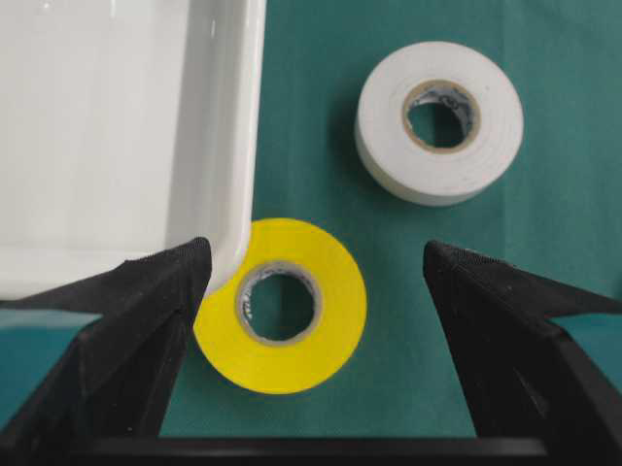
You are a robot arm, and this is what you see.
How far is the point at 132,106 from where the picture was taken? A rough figure will do. Answer: approx. 12 inches
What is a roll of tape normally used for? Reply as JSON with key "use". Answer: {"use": "sticking, sealing or wrapping things"}
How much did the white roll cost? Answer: The photo doesn't show what it cost, so I can't tell.
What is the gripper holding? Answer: The gripper's jaws are open and it isn't holding anything.
Which is closer: the point at 562,319, the yellow tape roll at 283,304? Answer: the point at 562,319
Quick one: depth of the point at 334,390? A rough figure will do. Answer: approx. 11 inches
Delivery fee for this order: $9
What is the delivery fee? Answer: $9
